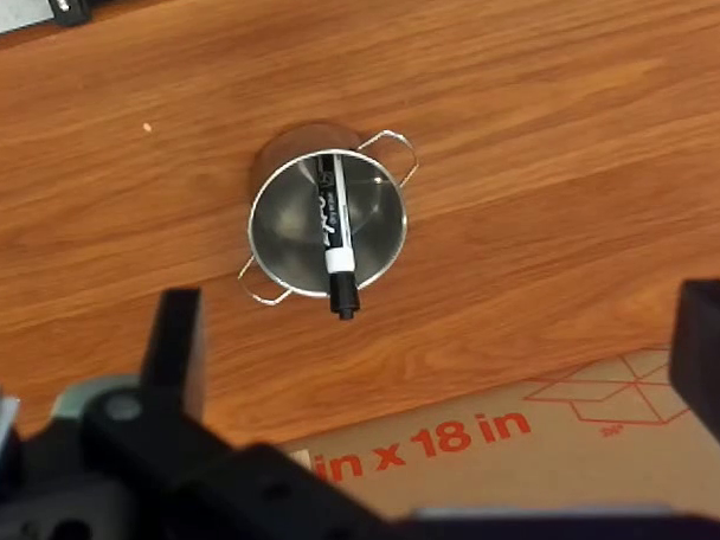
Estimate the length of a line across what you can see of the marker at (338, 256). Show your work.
True size ≈ 10.4 cm
Edge pixels: (327, 155), (346, 318)
Size in pixels = √((346 − 327)² + (318 − 155)²) = 164 px
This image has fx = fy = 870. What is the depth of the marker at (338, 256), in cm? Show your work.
Depth = focal length × true size / size in pixels = 870 × 10.4 / 164 = 55.2 cm
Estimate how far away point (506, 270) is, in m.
0.62
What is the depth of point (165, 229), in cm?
59.6
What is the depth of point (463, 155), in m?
0.59
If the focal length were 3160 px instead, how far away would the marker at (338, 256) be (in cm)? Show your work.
Depth = focal length × true size / size in pixels = 3160 × 10.4 / 164 = 200.4 cm
